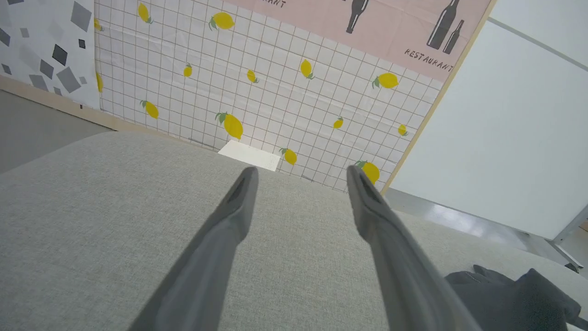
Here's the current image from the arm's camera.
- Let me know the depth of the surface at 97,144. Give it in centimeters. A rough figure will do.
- 33 centimeters
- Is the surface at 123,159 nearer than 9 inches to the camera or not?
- no
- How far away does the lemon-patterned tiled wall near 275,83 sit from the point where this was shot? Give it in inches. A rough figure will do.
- 31 inches
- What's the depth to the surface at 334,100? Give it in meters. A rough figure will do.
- 0.79 meters
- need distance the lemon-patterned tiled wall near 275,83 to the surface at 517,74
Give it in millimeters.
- 946 millimeters
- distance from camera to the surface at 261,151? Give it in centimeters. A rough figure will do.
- 89 centimeters
